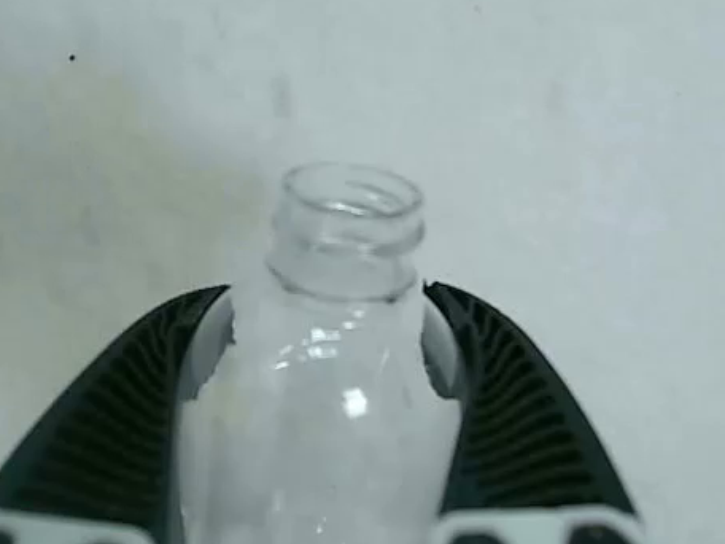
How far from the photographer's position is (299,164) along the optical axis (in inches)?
6.17

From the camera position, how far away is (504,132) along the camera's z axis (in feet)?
0.527

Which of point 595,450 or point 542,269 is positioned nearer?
point 595,450

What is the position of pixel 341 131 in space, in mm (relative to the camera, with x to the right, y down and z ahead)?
(-5, -31, 156)

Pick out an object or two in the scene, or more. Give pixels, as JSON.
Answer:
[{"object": "uncapped bottle", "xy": [342, 233]}]

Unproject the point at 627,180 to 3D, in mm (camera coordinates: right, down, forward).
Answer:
(61, -21, 168)

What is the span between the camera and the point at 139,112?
14.9 cm

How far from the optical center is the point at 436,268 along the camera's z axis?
168 mm

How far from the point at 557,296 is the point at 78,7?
124 mm

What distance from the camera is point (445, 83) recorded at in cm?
15.6

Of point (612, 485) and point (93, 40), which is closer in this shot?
point (612, 485)

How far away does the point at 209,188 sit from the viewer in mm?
156

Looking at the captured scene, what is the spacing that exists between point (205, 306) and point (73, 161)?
0.172 ft

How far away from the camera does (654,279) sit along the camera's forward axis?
0.579 ft

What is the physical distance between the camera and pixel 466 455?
0.301ft

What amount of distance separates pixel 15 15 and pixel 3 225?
0.144 feet

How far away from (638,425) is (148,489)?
141 millimetres
